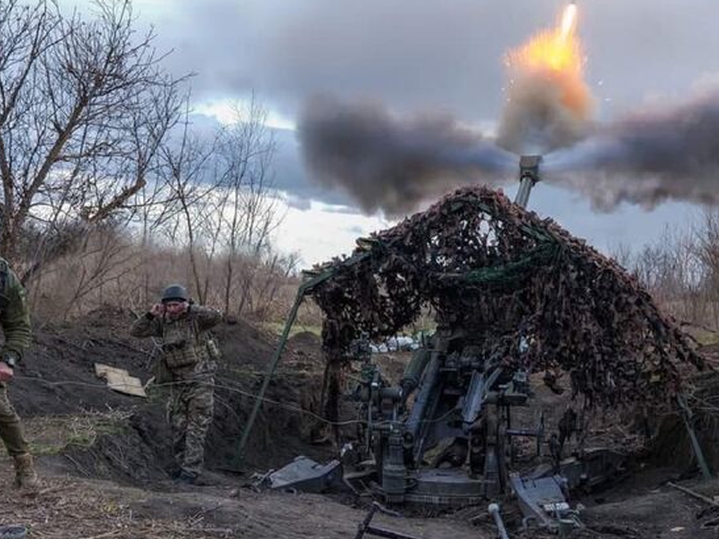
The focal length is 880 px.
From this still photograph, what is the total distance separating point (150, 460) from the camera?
9723 millimetres

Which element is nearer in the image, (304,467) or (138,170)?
(304,467)

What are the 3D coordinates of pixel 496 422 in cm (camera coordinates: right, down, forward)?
(149, 167, 958)

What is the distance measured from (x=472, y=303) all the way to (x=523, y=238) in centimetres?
111

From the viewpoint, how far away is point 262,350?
55.0 ft

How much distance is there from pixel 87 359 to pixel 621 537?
8334 mm

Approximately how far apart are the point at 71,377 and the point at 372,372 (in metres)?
4.27

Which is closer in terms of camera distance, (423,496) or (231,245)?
(423,496)

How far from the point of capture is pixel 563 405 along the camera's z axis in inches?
644

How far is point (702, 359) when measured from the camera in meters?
10.7

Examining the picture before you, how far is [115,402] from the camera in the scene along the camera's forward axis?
11.3 m

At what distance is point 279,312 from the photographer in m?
23.2

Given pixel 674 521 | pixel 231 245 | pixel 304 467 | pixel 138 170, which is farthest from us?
pixel 231 245

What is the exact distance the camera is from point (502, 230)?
10.9m

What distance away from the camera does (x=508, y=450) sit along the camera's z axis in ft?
33.0

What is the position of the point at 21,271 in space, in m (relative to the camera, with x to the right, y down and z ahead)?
(-5.16, 0.03, 13.37)

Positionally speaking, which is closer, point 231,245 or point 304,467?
point 304,467

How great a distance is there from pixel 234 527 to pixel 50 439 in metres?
3.42

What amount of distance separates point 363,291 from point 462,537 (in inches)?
174

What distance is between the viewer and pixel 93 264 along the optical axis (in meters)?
16.0

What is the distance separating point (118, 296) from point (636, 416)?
1167 cm

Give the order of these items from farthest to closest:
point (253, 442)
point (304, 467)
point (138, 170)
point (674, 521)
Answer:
1. point (138, 170)
2. point (253, 442)
3. point (304, 467)
4. point (674, 521)

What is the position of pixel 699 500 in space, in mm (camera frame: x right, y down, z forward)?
(3362, 2279, 8704)
